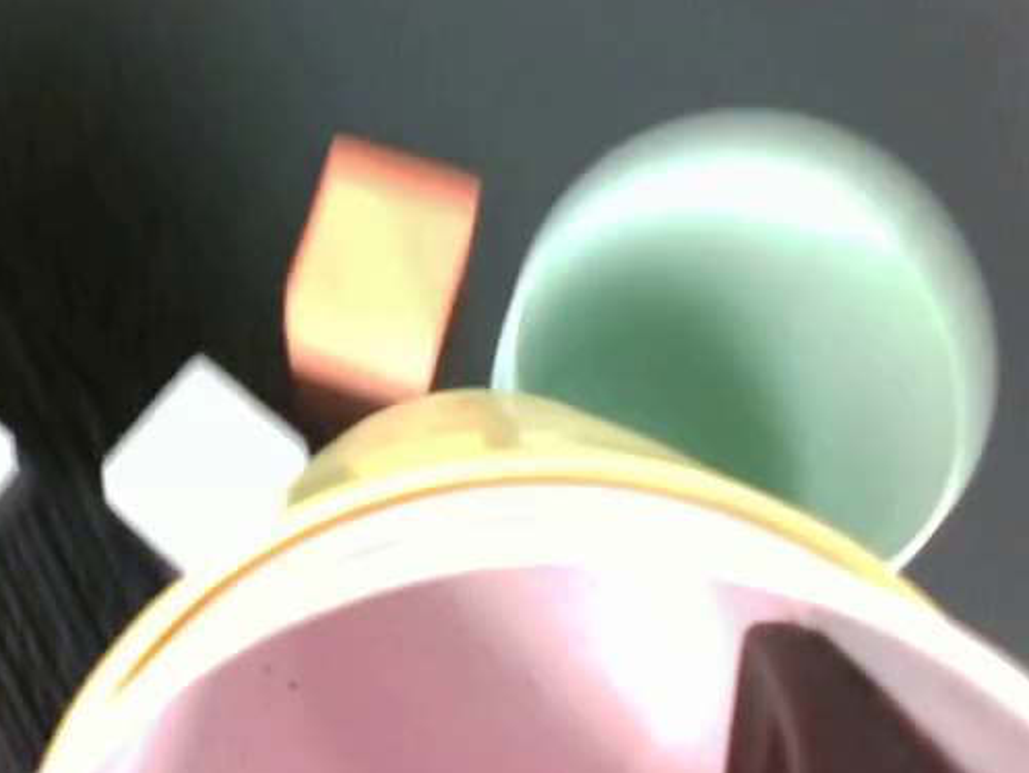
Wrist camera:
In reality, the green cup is 12 cm wide.
